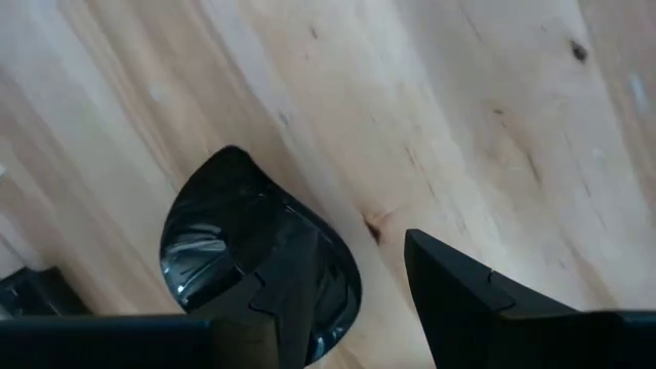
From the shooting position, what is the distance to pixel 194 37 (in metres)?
0.13

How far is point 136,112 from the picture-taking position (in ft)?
0.49

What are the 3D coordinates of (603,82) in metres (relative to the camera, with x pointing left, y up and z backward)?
(-0.083, 0.031, -0.102)

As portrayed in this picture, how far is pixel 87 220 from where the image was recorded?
18.8 cm

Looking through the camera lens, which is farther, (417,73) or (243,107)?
(243,107)

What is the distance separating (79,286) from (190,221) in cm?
14.2

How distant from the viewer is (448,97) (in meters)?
0.11

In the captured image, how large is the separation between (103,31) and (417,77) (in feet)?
0.43

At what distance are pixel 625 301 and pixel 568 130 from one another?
7.5cm

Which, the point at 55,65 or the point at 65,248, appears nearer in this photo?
the point at 55,65

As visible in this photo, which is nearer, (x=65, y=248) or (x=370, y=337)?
(x=370, y=337)

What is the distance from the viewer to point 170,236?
0.14 metres

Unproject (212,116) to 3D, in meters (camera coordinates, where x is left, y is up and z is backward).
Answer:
(0.052, 0.029, -0.141)

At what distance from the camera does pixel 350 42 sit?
115 mm

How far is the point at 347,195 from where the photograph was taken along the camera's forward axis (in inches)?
5.50

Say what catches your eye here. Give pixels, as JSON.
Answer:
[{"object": "small round plate", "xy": [256, 272]}]

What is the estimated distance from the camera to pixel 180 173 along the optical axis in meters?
0.16

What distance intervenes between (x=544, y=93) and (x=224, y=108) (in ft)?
0.39
